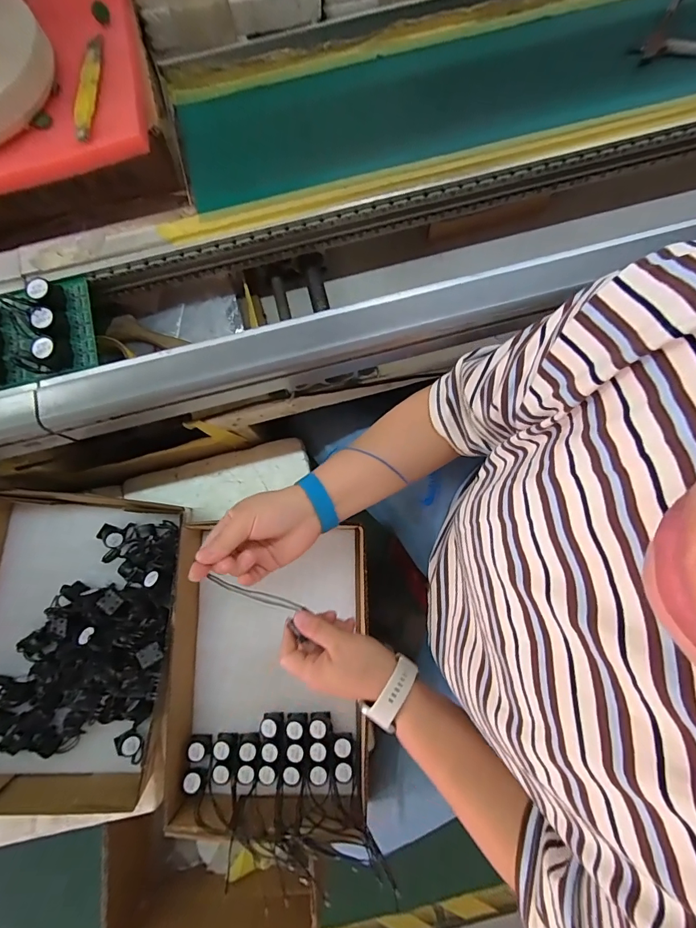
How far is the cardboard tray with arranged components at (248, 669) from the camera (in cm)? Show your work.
Edge pixels: (201, 524), (199, 836)
True span ≈ 41.0 cm
Apparent span = sqrt((201 - 199)^2 + (836 - 524)^2) = 312 px
Focal length ≈ 410 px
Depth = focal length * true span / apparent span = 410 * 41.0 / 312 = 53.9 cm
